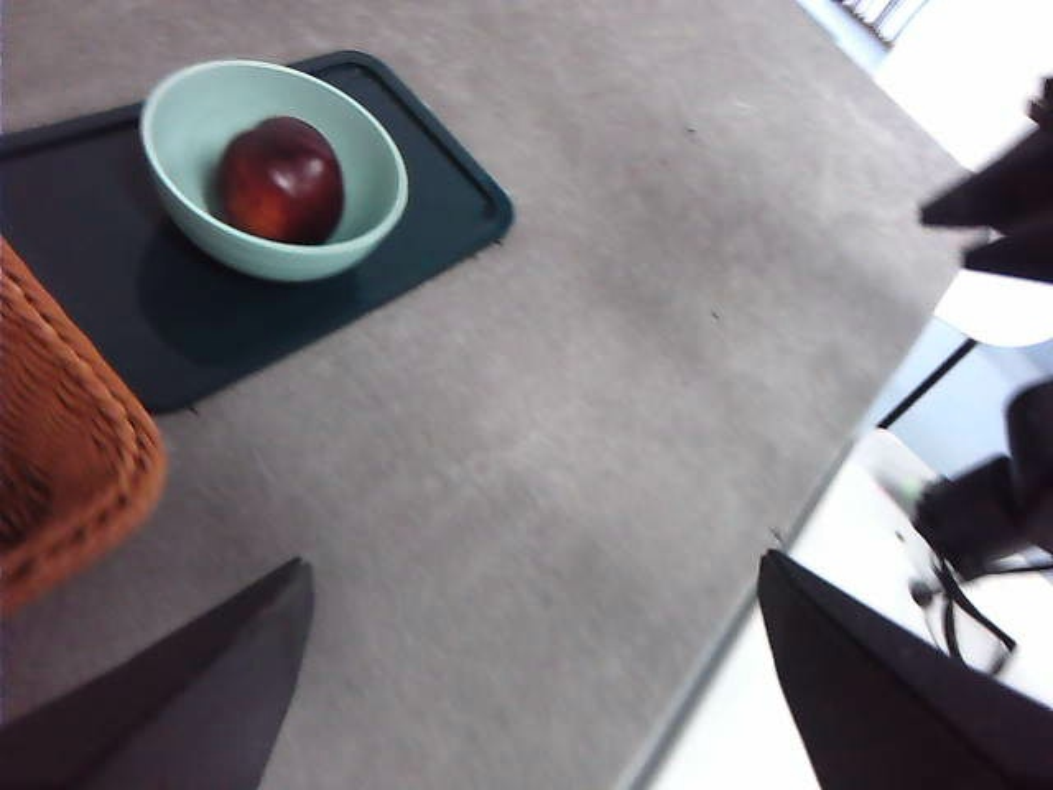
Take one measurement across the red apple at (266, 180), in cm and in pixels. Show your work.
Real size ≈ 5.8 cm
Opposite edges: (218, 180), (341, 180)
Size in pixels = 341 - 218 = 123 px
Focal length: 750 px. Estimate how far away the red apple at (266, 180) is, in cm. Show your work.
Distance = focal length × real size / size in pixels = 750 × 5.8 / 123 = 35.4 cm
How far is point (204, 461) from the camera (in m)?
0.334
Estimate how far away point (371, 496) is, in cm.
35.9
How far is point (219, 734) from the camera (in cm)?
9.4
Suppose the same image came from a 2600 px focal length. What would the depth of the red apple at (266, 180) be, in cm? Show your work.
Distance = focal length × real size / size in pixels = 2600 × 5.8 / 123 = 122.6 cm
